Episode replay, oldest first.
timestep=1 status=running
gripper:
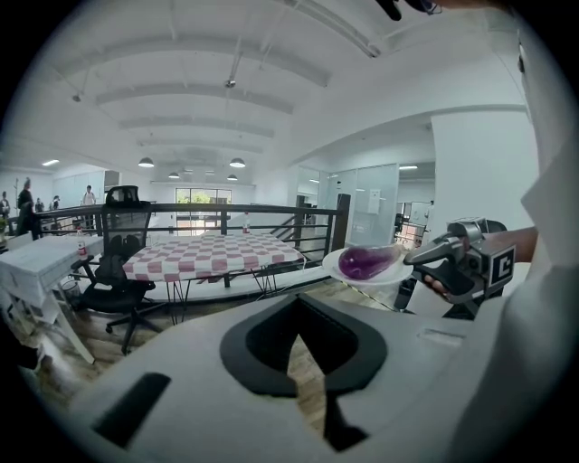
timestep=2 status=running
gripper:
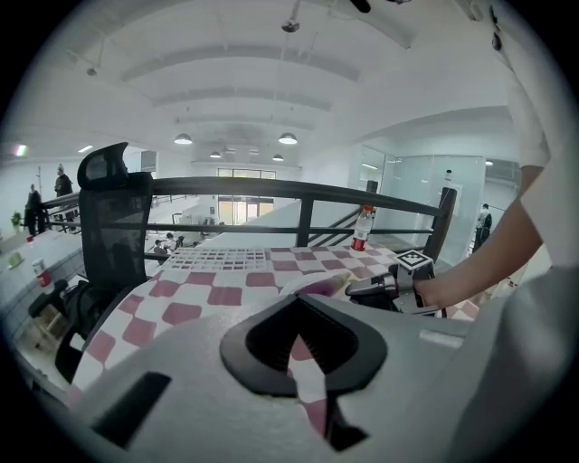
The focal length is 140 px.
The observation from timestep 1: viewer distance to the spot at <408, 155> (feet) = 9
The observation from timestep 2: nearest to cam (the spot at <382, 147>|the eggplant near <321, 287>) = eggplant near <321, 287>
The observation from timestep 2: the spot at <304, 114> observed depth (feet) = 12
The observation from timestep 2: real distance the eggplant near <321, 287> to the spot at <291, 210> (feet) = 6
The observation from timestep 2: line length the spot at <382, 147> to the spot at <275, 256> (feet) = 15
